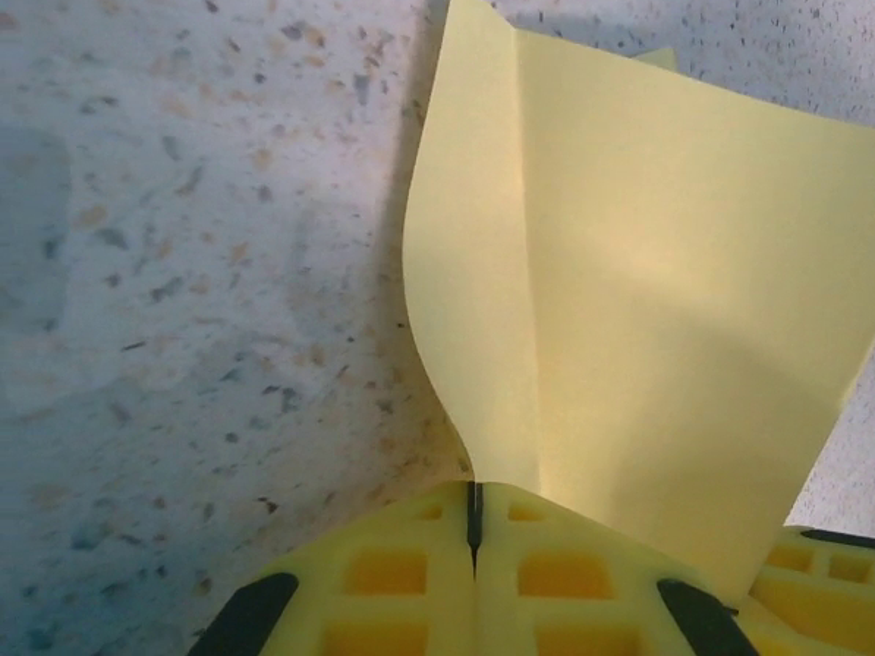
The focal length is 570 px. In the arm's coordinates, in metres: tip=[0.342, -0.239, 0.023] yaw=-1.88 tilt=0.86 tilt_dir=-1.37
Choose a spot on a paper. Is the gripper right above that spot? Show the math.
Paper: at (660, 261)
Going straight down, the gripper lands at: (428, 492)
Error right in the image ~ 0.047 m
Error up in the image ~ 0.040 m
Image right, in the arm's axes = (cos(yaw), sin(yaw)) = (cos(-1.88), sin(-1.88)) = (-0.304, -0.953)
Image up, in the arm's axes = (-sin(yaw), cos(yaw)) = (0.953, -0.304)
Move = error right * image right + error up * image up = 0.047 * (-0.304, -0.953) + 0.040 * (0.953, -0.304) = (0.024, -0.057) m
New position = tip + move = (0.342, -0.239) + (0.024, -0.057) = (0.366, -0.296) m
Length of the move = sqrt(0.024**2 + (-0.057)**2) = 0.062 m
Lined up (within 0.02 m)? 0.062 >= 0.02, so no
